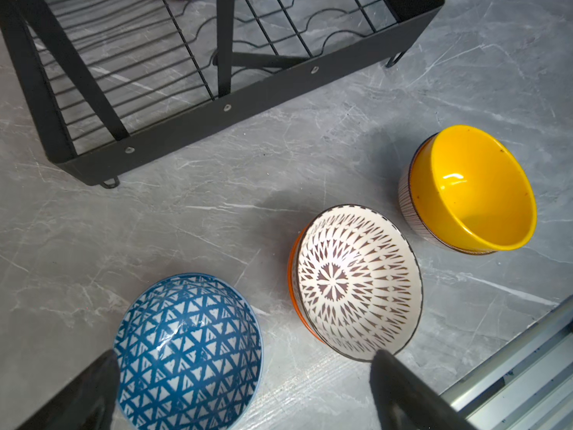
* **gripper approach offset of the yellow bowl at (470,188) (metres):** 0.187
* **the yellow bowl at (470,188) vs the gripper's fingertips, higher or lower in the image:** higher
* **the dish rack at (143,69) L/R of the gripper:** left
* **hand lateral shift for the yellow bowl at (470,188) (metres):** right by 0.229
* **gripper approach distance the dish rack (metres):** 0.283
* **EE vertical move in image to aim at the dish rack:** up
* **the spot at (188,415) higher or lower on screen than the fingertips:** lower
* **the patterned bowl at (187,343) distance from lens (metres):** 0.246
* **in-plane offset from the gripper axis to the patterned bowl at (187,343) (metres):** left by 0.057 / down by 0.123
